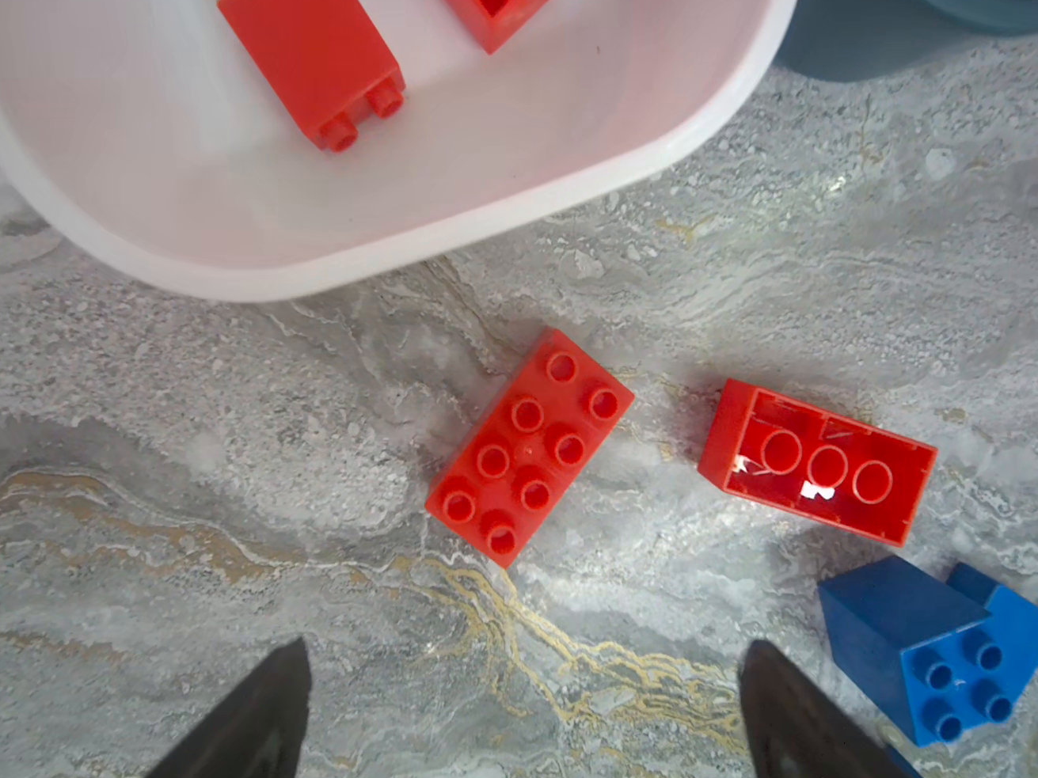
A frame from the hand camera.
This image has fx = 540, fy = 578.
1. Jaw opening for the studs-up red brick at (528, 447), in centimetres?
3.2 cm
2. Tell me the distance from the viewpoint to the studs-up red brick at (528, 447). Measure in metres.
0.159 m
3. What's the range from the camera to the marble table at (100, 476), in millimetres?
167 mm
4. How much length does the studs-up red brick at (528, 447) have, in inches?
2.5 in
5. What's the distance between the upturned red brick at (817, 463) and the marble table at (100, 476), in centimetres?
22.5 cm
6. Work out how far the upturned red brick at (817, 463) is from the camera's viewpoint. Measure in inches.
6.6 in
